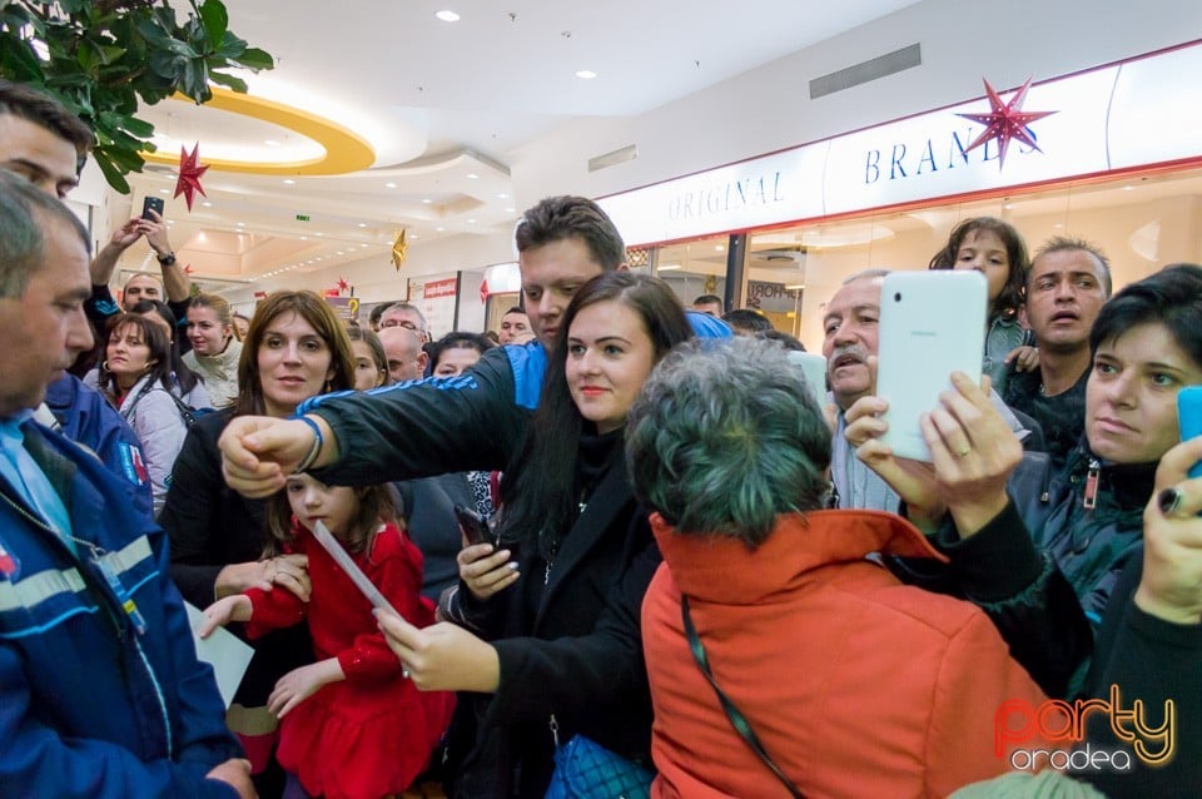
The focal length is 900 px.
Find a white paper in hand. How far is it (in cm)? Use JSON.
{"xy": [220, 654], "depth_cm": 150.1}
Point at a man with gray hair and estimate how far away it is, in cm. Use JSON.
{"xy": [860, 382], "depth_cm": 181.0}
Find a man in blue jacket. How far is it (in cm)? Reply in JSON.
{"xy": [446, 403], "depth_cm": 160.3}
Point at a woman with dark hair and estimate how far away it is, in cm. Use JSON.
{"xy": [143, 393], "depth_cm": 264.9}
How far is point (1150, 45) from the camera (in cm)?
328.2
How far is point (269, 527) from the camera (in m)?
1.843
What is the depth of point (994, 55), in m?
3.792
